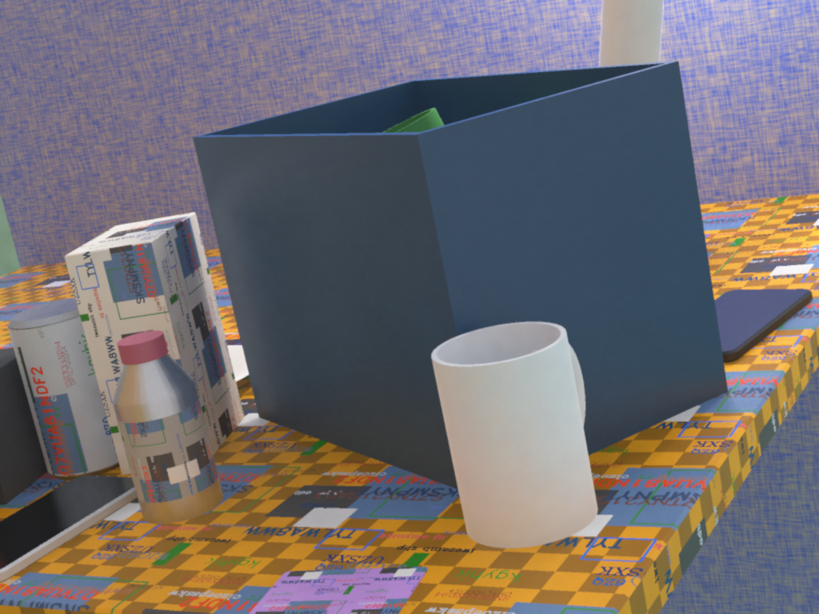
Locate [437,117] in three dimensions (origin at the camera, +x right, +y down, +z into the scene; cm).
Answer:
(1.9, -13.3, 97.9)

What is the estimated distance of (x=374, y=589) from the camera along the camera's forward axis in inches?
28.72

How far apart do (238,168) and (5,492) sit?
0.932 ft

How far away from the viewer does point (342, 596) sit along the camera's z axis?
2.391 ft

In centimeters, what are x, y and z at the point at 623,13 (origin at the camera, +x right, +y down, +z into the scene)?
(18.7, -25.7, 121.1)

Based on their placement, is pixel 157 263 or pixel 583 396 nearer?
pixel 583 396

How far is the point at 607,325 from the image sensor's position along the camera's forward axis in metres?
0.854

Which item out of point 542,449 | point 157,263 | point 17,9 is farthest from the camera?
point 17,9

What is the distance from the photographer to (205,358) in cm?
101.0

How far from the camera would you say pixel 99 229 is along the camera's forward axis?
191.3 centimetres

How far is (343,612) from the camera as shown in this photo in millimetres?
710

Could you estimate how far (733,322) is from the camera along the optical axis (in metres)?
1.034

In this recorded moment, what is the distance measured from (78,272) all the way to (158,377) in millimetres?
132

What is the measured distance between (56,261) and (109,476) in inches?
41.51

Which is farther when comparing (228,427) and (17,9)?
(17,9)

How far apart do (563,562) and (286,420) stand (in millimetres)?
355

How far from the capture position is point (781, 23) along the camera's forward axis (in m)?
1.400
